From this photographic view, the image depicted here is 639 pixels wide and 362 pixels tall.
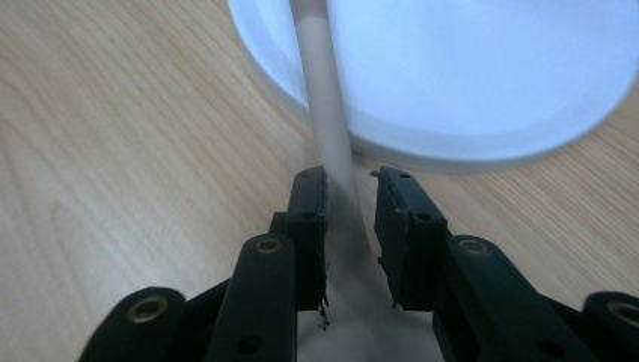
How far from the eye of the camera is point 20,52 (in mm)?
151

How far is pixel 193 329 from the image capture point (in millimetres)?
60

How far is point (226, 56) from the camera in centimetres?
15.6

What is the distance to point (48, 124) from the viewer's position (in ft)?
0.457

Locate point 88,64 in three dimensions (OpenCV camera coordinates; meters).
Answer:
(-0.107, -0.054, 0.151)

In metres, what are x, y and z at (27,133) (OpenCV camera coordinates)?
(-0.123, -0.020, 0.137)

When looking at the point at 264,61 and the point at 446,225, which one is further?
the point at 264,61

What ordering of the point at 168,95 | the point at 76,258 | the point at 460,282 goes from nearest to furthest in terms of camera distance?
the point at 460,282
the point at 76,258
the point at 168,95

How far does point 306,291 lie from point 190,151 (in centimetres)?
8.8

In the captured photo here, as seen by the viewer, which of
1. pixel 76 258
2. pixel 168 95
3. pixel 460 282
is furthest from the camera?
pixel 168 95

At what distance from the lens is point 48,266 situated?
0.394ft

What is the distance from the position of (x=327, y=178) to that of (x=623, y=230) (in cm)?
13.2

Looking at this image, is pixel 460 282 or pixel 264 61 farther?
pixel 264 61

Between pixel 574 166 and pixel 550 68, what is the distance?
0.047 m

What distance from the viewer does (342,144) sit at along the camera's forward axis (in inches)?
4.22

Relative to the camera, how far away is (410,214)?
0.250 ft

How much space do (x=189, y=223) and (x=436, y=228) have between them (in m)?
0.095

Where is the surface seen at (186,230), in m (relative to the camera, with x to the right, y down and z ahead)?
(-0.052, 0.019, 0.127)

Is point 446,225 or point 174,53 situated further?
point 174,53

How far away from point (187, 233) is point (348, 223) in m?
0.066

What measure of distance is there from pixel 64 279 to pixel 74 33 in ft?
0.378

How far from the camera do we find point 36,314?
115mm

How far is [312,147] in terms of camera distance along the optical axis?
0.143m
